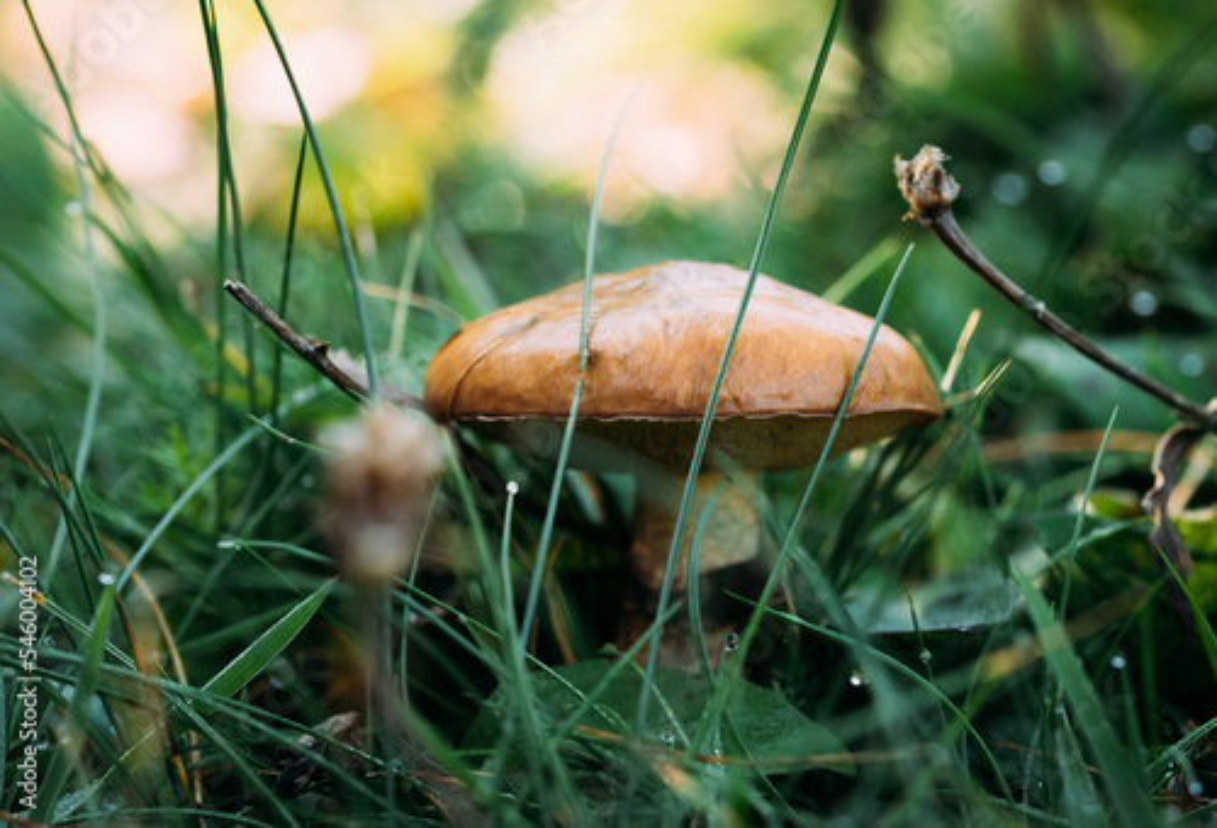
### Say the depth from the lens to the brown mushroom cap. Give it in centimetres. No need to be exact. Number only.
17

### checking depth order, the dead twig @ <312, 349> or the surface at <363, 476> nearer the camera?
surface at <363, 476>

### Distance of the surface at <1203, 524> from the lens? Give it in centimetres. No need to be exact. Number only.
21

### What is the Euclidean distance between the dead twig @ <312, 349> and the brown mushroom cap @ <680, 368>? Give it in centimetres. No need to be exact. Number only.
6

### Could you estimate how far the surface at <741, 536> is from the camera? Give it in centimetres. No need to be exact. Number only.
22

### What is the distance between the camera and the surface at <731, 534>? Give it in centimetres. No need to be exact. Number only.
22

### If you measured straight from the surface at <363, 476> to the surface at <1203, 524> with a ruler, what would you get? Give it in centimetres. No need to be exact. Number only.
18

